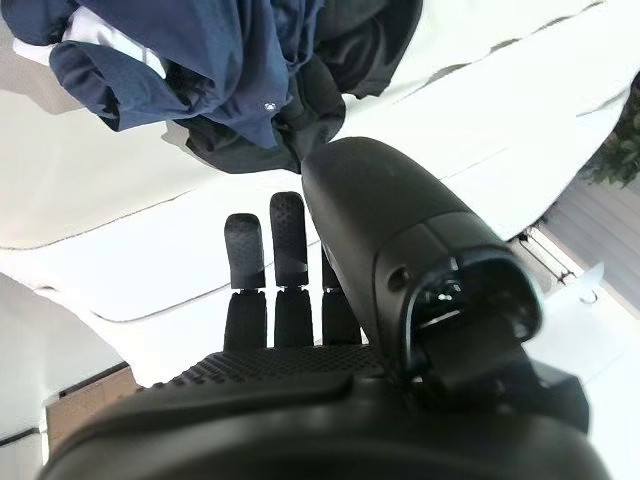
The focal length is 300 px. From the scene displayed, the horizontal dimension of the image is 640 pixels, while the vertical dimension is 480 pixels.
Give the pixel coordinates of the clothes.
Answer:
(221, 69)

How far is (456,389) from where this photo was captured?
48mm
